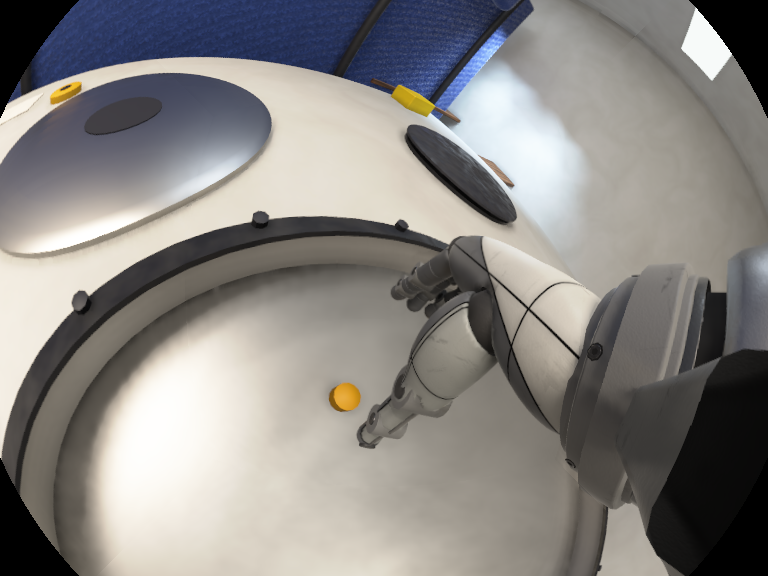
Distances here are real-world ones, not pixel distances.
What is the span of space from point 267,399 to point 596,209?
262.3cm

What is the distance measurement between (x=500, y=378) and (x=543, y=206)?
231.6 centimetres

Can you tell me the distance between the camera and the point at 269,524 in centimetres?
13.1

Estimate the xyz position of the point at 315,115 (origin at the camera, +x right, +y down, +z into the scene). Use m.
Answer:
(-0.195, -0.491, 0.586)

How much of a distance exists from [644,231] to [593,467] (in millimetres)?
2670

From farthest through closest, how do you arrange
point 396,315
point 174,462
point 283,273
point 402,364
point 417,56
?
point 417,56
point 396,315
point 402,364
point 283,273
point 174,462

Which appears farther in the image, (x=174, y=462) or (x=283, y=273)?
(x=283, y=273)

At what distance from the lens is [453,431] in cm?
27.6

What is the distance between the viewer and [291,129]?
48.3cm

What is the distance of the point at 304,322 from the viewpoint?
10.20 inches

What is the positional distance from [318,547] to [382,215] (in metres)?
0.50

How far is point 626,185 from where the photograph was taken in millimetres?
1358

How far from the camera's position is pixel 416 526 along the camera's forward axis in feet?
0.60

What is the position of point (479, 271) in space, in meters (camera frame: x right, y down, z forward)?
(0.037, -0.006, 0.093)

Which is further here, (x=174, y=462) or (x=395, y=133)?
(x=395, y=133)

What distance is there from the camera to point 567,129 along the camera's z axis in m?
1.58

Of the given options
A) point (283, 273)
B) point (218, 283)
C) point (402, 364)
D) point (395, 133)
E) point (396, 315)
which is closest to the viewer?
point (218, 283)

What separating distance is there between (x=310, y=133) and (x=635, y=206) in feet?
8.39

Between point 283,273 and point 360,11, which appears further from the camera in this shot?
point 360,11

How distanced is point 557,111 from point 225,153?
269.4cm

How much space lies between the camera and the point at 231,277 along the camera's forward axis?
22.2 centimetres

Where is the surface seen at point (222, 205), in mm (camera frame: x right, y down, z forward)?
(-226, -115, 291)

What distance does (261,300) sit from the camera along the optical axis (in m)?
0.24
